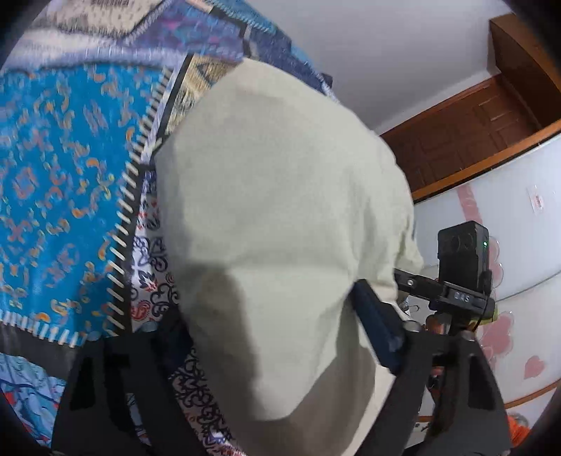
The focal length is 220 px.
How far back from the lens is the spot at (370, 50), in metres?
1.03 metres
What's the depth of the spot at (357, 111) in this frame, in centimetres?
166 centimetres
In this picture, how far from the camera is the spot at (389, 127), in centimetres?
184 centimetres
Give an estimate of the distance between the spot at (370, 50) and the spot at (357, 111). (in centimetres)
66 centimetres
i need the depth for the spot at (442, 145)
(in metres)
1.39 metres
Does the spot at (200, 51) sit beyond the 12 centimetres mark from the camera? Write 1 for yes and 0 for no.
1
